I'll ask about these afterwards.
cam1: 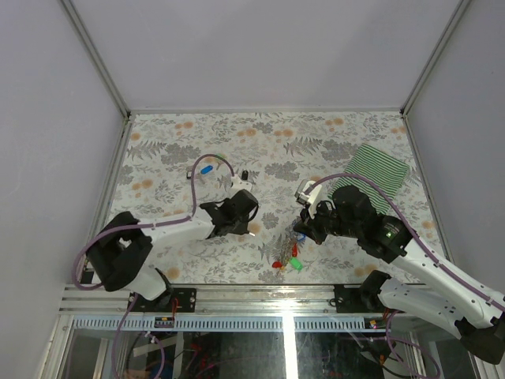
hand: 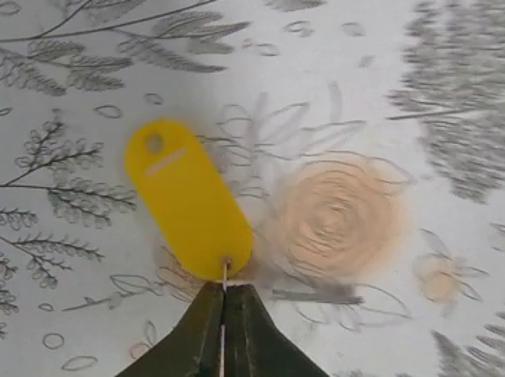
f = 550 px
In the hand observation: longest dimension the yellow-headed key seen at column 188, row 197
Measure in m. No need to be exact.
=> 0.05
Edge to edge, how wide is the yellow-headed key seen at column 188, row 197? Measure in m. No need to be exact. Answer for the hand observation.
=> 0.02
